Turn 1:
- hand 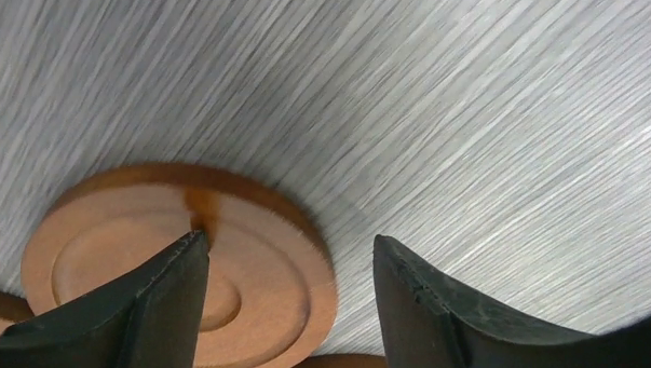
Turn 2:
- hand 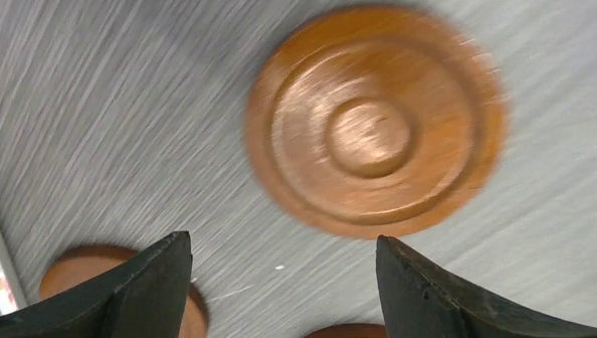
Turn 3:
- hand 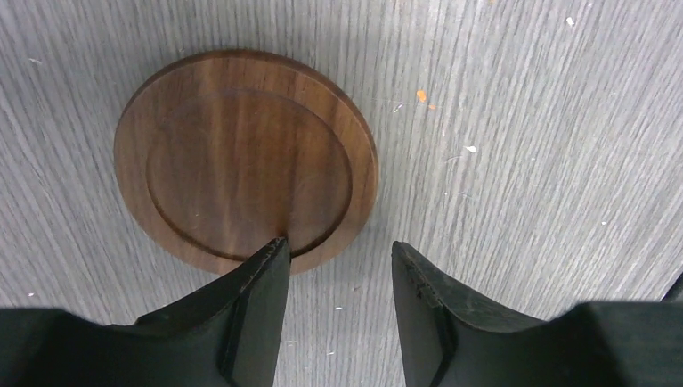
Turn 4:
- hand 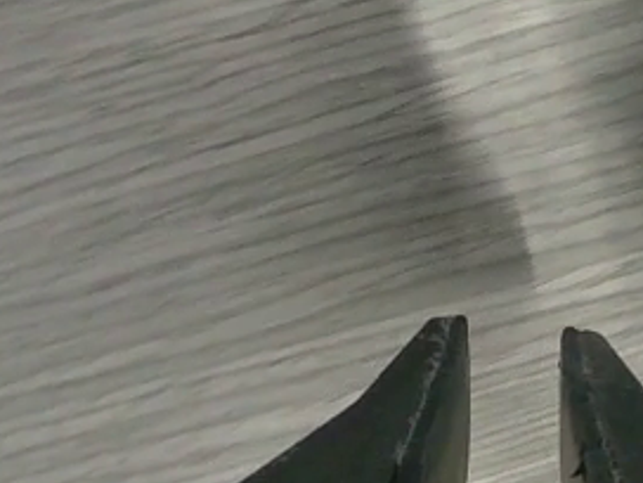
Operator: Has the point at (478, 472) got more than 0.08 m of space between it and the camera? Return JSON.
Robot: {"value": true}
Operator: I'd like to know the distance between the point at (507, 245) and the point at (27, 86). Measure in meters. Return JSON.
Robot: {"value_m": 0.07}
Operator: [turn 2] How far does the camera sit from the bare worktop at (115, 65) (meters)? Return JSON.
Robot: {"value_m": 0.19}
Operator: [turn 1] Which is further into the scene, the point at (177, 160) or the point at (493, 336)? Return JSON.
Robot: {"value": "point at (177, 160)"}
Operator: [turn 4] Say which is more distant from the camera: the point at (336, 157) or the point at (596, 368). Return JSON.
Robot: {"value": "point at (336, 157)"}
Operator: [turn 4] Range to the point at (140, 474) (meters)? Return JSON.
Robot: {"value_m": 0.18}
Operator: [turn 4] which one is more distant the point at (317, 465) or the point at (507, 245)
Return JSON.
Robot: {"value": "point at (507, 245)"}
